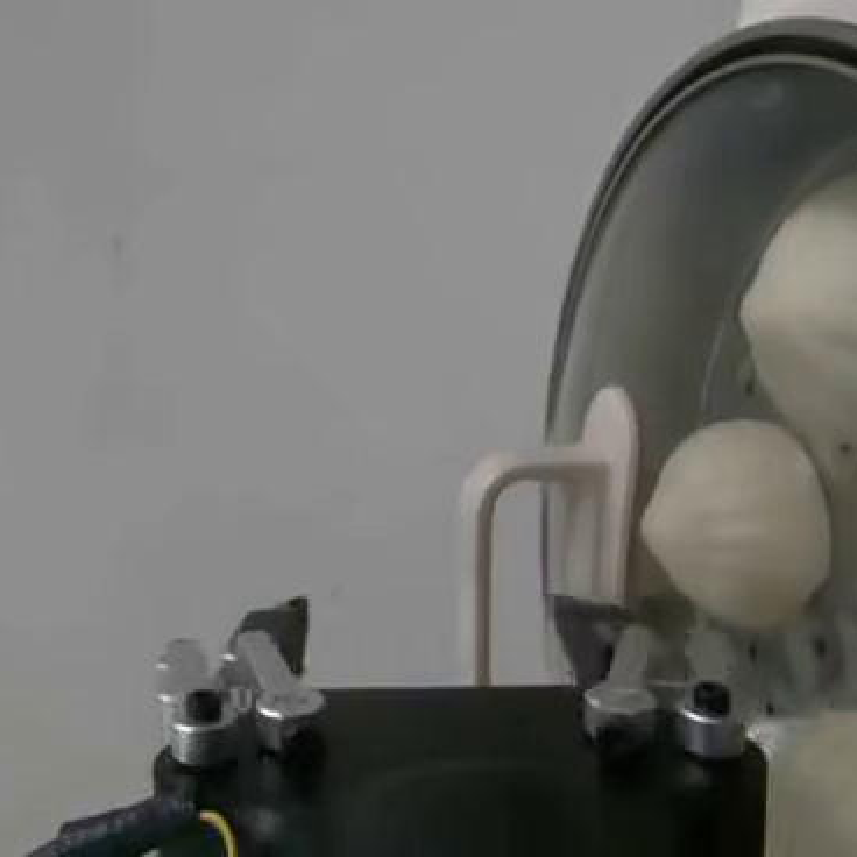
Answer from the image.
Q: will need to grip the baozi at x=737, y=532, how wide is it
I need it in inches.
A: 2.6
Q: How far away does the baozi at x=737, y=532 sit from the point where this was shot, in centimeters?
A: 26.4
